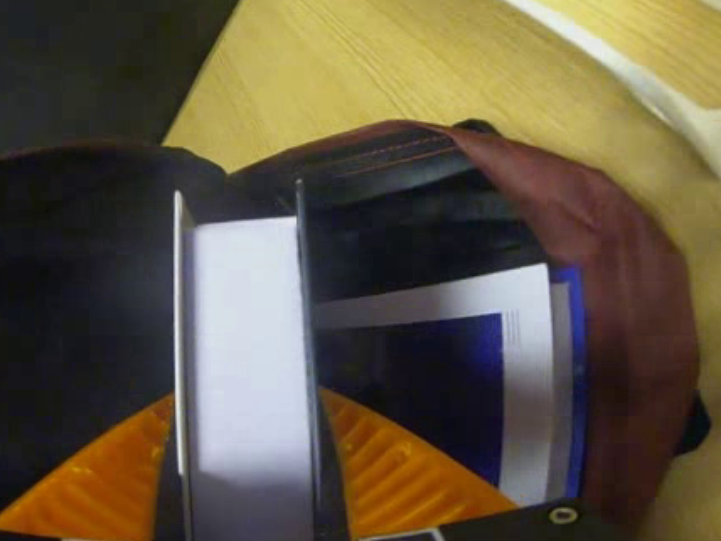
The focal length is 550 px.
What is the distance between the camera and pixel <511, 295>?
The photo places pixel <511, 295> at a depth of 21.2 centimetres.
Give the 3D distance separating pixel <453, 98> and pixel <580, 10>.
A string stretched from pixel <453, 98> to pixel <580, 10> would measure 10.3 centimetres.
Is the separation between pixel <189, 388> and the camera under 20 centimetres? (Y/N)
Y
